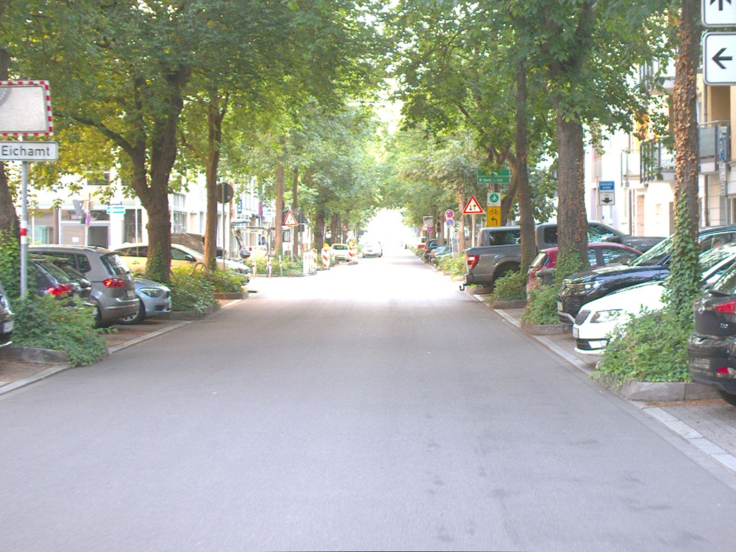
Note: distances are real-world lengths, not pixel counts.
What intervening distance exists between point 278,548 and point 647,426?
6410mm

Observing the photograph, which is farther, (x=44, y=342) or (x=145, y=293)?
(x=145, y=293)

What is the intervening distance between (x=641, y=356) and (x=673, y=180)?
111 ft

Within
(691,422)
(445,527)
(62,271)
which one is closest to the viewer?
(445,527)

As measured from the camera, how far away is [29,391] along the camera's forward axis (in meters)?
17.6

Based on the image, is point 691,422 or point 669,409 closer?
point 691,422

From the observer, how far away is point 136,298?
94.8ft

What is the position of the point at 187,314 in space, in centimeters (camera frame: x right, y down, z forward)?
(-384, 82, 3355)

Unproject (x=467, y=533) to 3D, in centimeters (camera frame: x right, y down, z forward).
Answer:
(54, 138, 850)

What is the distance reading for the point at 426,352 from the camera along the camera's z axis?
2252cm

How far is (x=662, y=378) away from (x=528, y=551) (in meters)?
7.79

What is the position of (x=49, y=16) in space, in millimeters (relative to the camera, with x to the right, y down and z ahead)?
(-5128, -4158, 25457)

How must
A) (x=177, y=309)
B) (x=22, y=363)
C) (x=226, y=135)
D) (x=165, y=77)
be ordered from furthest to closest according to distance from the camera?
(x=226, y=135)
(x=177, y=309)
(x=165, y=77)
(x=22, y=363)

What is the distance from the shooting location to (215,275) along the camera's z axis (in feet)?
125

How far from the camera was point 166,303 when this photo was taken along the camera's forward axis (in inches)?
1242

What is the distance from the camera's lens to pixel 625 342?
1898cm

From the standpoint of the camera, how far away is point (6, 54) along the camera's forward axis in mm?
22078

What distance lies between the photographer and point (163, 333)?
28.0m

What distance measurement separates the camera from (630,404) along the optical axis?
15715 millimetres

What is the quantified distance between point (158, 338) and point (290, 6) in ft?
23.8

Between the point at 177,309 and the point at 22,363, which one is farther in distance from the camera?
the point at 177,309

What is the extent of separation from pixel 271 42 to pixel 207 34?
2453 mm

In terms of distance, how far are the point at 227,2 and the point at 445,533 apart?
23.0 m
